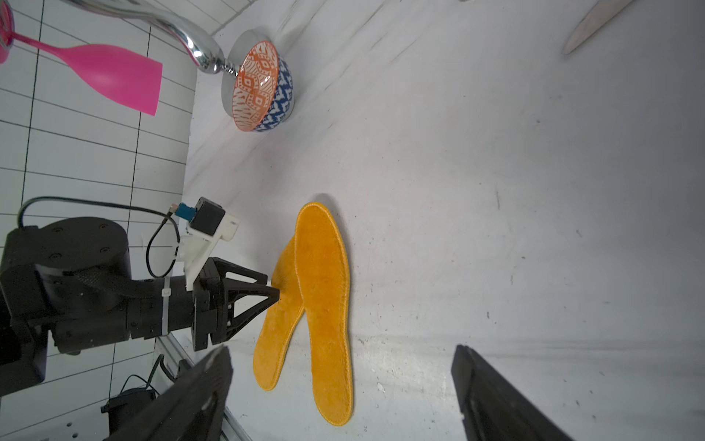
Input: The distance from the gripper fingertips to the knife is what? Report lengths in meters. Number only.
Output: 0.254
